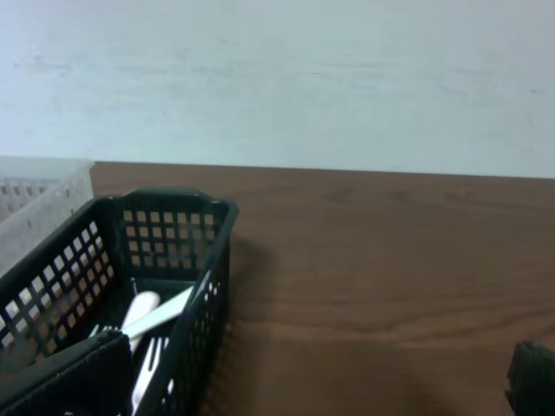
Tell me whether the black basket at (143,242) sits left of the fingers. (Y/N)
Y.
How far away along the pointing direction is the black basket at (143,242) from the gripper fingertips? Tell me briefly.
Approximately 24.9 cm.
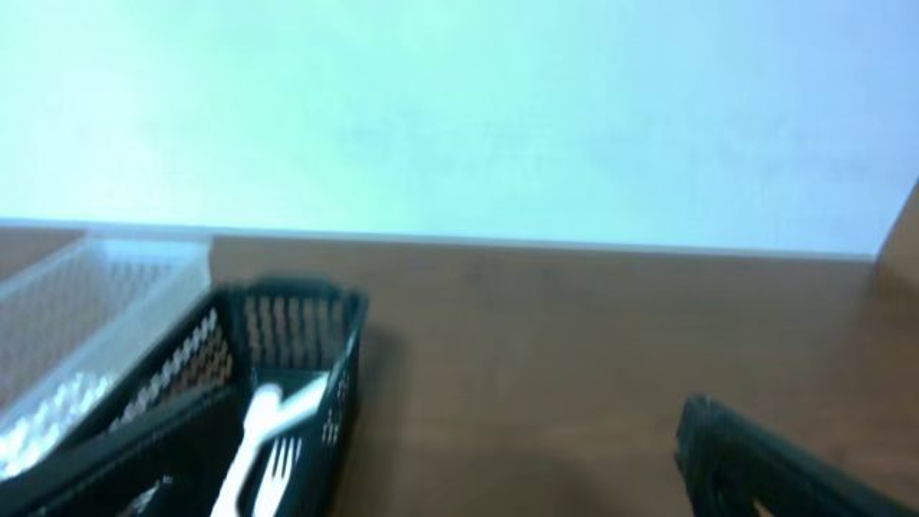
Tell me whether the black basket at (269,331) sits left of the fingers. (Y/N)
Y.
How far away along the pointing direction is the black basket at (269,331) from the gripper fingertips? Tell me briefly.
Approximately 25.2 cm.
